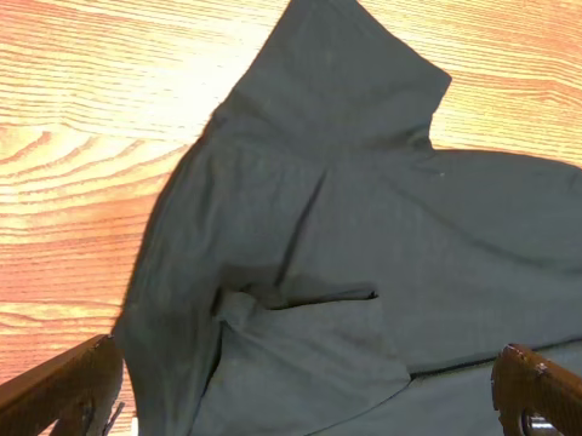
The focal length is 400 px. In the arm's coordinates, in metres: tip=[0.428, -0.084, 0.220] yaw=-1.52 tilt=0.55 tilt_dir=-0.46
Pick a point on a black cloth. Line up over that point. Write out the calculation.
Black cloth: pixel (359, 254)
Going straight down, the gripper lands at: (227, 265)
Gap right in the picture ≈ 0.114 m
Gap up in the picture ≈ 0.007 m
Picture right, in the arm's axes = (cos(yaw), sin(yaw)) = (cos(-1.52), sin(-1.52)) = (0.051, -0.999)
Picture up, in the arm's axes = (-sin(yaw), cos(yaw)) = (0.999, 0.051)
Move = gap right · picture right + gap up · picture up = 0.114 · (0.051, -0.999) + 0.007 · (0.999, 0.051) = (0.013, -0.114) m
Goal = tip + move = (0.428, -0.084) + (0.013, -0.114) = (0.441, -0.198) m
Length of the move = √(0.013² + (-0.114)²) = 0.115 m
Lined up already (within 0.02 m)? 0.115 ≥ 0.02, so no
